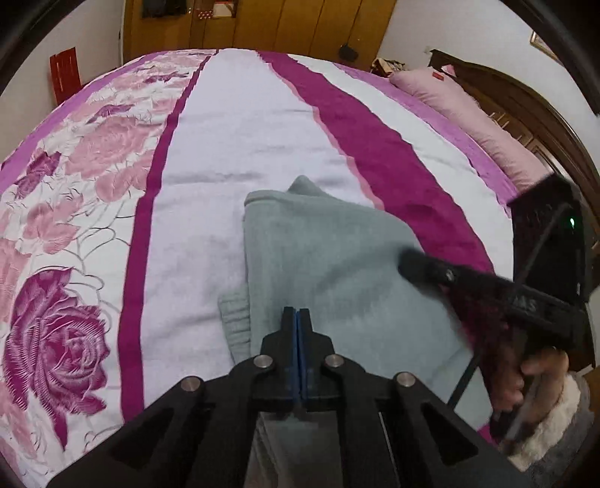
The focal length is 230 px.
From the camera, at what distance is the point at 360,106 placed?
43.3 centimetres

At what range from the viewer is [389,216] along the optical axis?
6.80 inches

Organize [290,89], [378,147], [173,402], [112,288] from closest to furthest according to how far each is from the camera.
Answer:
[173,402], [112,288], [378,147], [290,89]

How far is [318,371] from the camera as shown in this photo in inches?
2.94

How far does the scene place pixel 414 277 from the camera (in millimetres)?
150

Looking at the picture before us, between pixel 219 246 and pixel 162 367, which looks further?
pixel 219 246

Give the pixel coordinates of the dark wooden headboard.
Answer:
(525,101)

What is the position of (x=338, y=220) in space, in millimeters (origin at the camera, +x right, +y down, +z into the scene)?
(33, -24, 150)

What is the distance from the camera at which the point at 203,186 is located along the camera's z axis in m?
0.180

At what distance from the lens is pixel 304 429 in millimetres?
88

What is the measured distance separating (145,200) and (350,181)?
0.199m

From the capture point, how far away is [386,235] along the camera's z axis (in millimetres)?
160

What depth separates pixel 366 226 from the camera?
0.514 ft

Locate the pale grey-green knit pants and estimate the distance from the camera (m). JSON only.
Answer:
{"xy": [323, 255], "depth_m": 0.137}

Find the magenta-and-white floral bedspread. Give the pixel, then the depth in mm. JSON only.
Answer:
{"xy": [240, 124], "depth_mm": 249}

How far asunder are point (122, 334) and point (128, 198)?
116mm

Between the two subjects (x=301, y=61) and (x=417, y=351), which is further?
(x=301, y=61)

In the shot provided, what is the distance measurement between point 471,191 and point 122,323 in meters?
0.544

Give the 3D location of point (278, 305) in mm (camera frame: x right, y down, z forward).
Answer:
(-6, 26, 118)

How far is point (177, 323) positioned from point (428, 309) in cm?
17.3
